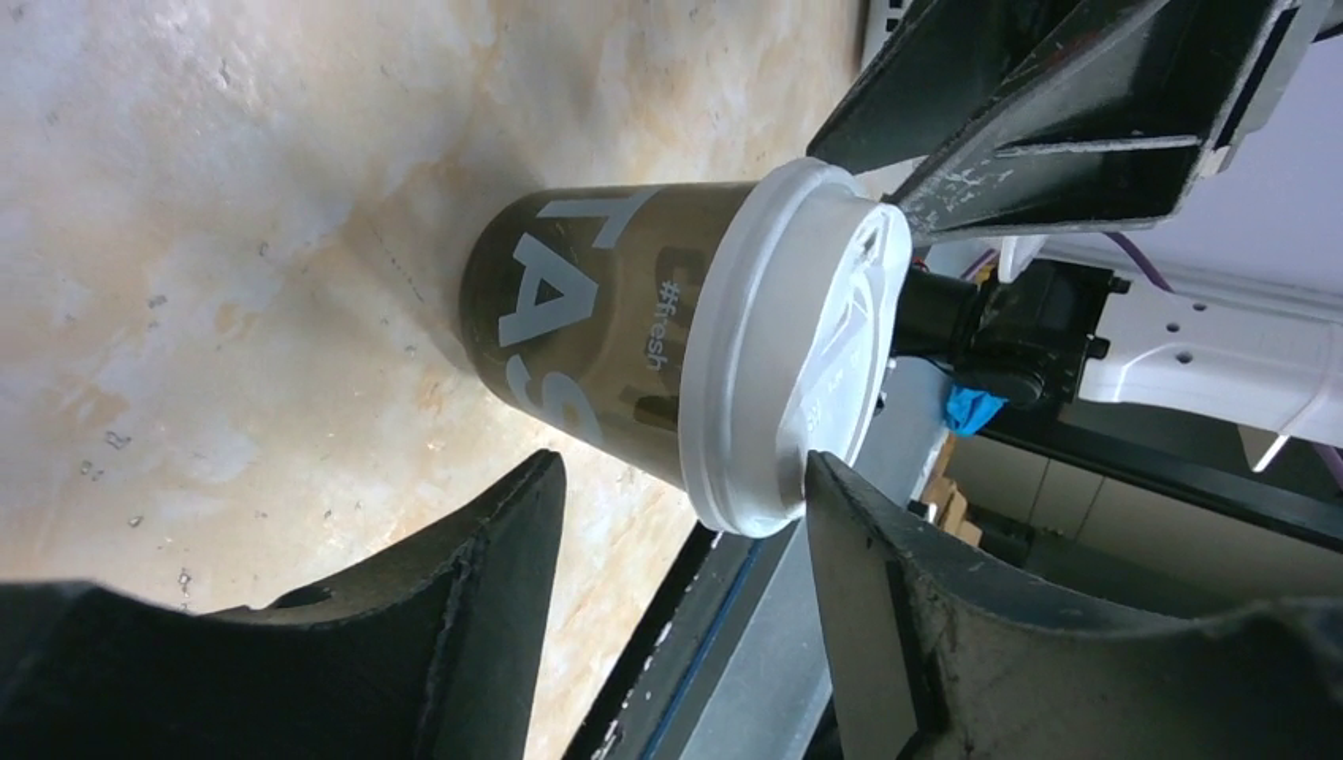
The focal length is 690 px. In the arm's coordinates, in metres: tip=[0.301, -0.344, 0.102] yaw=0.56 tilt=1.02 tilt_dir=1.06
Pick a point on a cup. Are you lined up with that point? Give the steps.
Cup: at (578, 325)
Where the gripper would land, going straight down: (682, 468)
Gap right in the image ≈ 0.009 m (measured parallel to the ground, though from here the point appears left of the landing spot)
Gap up in the image ≈ 0.023 m
Image right, in the arm's axes = (cos(yaw), sin(yaw)) = (cos(0.56), sin(0.56)) = (0.847, 0.531)
Image up, in the arm's axes = (-sin(yaw), cos(yaw)) = (-0.531, 0.847)
Move = gap right × image right + gap up × image up = 0.009 × (0.847, 0.531) + 0.023 × (-0.531, 0.847) = (-0.005, 0.024) m
New position = tip + move = (0.301, -0.344) + (-0.005, 0.024) = (0.296, -0.320) m
Length of the move = √((-0.005)² + 0.024²) = 0.025 m
Lined up (within 0.02 m)? 0.025 ≥ 0.02, so no
